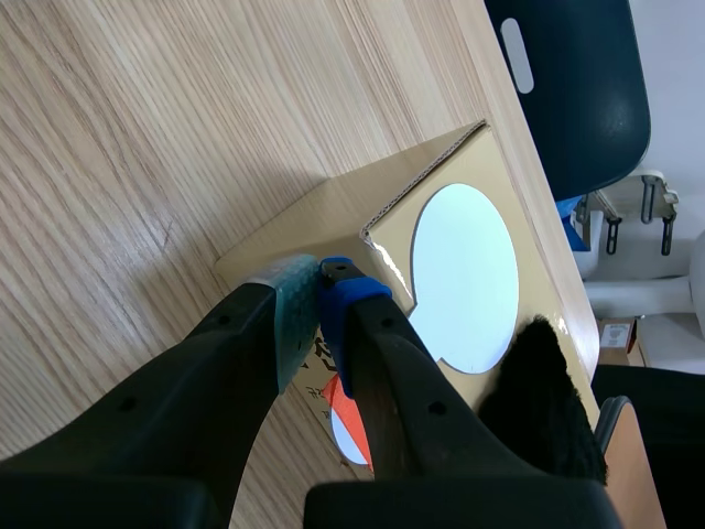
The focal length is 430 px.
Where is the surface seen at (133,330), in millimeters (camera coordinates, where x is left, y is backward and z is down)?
(94, -177, 28)

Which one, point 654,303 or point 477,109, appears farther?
point 654,303

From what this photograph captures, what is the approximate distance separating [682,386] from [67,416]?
1.313 m

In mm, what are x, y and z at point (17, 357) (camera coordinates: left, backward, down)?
(121, -150, 34)

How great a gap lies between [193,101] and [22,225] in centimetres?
9.1

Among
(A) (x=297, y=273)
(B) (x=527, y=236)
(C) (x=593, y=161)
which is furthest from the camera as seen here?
(C) (x=593, y=161)

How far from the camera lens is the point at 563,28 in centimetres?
59.6

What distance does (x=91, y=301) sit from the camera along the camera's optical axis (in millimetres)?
168

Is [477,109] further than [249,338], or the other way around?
[477,109]

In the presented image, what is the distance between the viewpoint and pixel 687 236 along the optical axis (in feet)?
7.193

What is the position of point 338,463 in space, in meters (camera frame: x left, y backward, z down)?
(0.012, -0.241, 0.113)

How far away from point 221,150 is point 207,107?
2.2 centimetres

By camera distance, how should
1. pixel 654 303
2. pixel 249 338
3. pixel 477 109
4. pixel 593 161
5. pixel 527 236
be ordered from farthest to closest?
pixel 654 303
pixel 593 161
pixel 477 109
pixel 527 236
pixel 249 338

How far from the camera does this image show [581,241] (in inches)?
87.16

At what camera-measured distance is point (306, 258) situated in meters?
0.124

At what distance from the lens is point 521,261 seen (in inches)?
7.63

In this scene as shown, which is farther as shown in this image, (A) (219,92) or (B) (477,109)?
(B) (477,109)

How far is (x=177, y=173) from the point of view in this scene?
0.197m

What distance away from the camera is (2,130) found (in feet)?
0.504

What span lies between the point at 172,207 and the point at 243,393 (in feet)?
0.434

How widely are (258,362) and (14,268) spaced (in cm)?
11.9

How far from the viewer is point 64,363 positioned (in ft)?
0.523

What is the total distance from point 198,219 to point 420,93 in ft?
0.704
